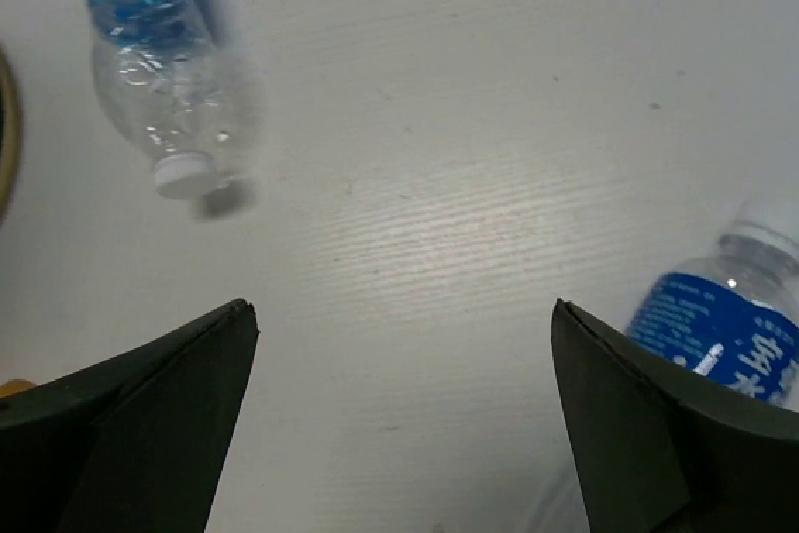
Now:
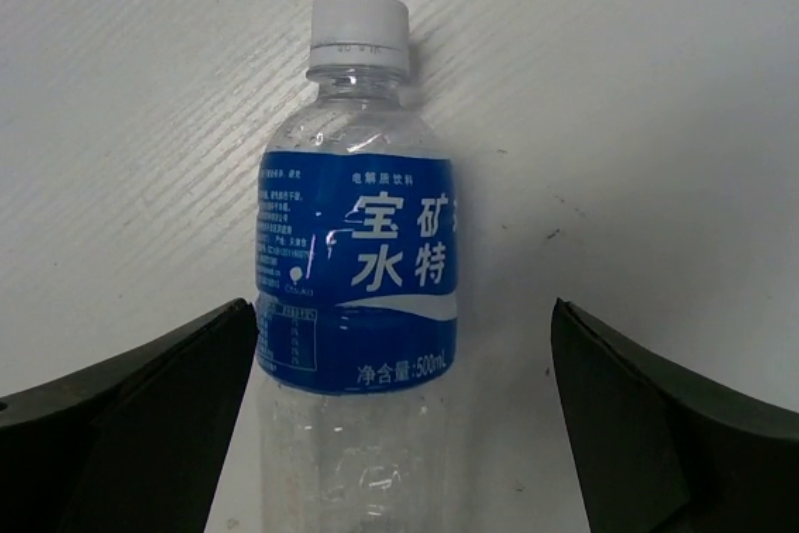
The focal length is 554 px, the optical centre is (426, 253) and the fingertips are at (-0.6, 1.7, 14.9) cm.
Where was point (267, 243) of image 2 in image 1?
[658, 330]
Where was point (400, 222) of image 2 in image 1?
[773, 366]
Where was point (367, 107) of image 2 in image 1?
[765, 279]
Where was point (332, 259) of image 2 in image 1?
[715, 365]
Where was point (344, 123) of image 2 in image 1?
[750, 281]
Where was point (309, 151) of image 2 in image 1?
[725, 287]
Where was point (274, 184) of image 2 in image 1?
[685, 295]
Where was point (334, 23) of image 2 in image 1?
[771, 215]
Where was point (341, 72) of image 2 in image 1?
[761, 248]
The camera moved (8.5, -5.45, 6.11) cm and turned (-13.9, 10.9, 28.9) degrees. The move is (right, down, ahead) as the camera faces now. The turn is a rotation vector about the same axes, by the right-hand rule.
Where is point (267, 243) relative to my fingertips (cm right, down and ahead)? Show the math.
In image 1: (658, 330)
Lens distortion: small
Without the rotation = (658, 330) rotated by (13.9, -10.9, -28.9) degrees = (524, 108)
Shift in x = 524 − 267 = 257 px
Pixels from centre = 524 − 426 = 98 px
Depth = (focal length × move right − pixels from centre × move ahead) ÷ shift = (554 × 8.5 − 98 × 6.11) ÷ 257 = (4709 − 598.78) ÷ 257 = 4110.22 ÷ 257 = 16.0 cm
Right of the camera = (x − centre x) × depth ÷ focal length = (267 − 426) × 16.0 ÷ 554 = -4.6 cm
Down from the camera = (y − centre y) × depth ÷ focal length = (243 − 253) × 16.0 ÷ 554 = -0.3 cm
From the fingertips = (right, down, depth) − fingertips = (-4.6, -0.3, 16.0) − (-0.6, 1.7, 14.9) = (-4.0, -2.0, 1.1) cm
Between the fingers? no
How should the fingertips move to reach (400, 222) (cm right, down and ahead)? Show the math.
In image 1: (773, 366)
Lens distortion: small
Without the rotation = (773, 366) rotated by (13.9, -10.9, -28.9) degrees = (626, 89)
Shift in x = 626 − 400 = 226 px
Pixels from centre = 626 − 426 = 200 px
Depth = (focal length × move right − pixels from centre × move ahead) ÷ shift = (554 × 8.5 − 200 × 6.11) ÷ 226 = (4709 − 1222) ÷ 226 = 3487 ÷ 226 = 15.4 cm
Right of the camera = (x − centre x) × depth ÷ focal length = (400 − 426) × 15.4 ÷ 554 = -0.7 cm
Down from the camera = (y − centre y) × depth ÷ focal length = (222 − 253) × 15.4 ÷ 554 = -0.9 cm
From the fingertips = (right, down, depth) − fingertips = (-0.7, -0.9, 15.4) − (-0.6, 1.7, 14.9) = (-0.1, -2.6, 0.5) cm
Between the fingers? no
